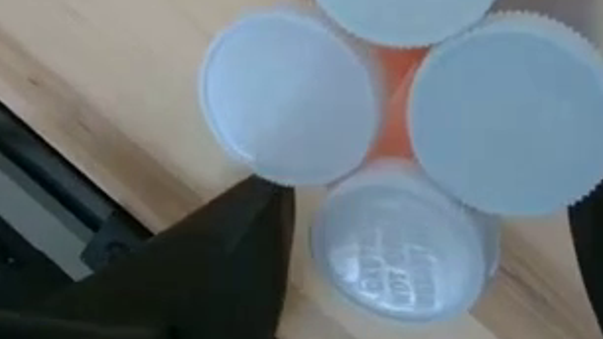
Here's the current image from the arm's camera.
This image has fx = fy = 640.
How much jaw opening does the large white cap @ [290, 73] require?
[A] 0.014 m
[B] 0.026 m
B
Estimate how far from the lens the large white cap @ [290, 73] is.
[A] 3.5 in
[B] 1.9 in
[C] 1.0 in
A
